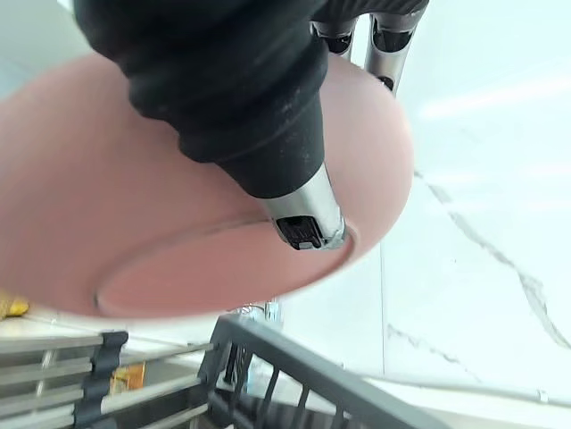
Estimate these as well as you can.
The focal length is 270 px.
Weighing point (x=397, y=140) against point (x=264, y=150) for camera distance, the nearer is point (x=264, y=150).
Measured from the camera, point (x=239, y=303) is 18.9 centimetres away.
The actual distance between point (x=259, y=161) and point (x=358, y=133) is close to 5.0 centimetres.
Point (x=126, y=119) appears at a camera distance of 7.3 centimetres.
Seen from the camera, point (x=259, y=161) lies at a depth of 6.5 centimetres.
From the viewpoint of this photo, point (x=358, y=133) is 9.7 centimetres away.
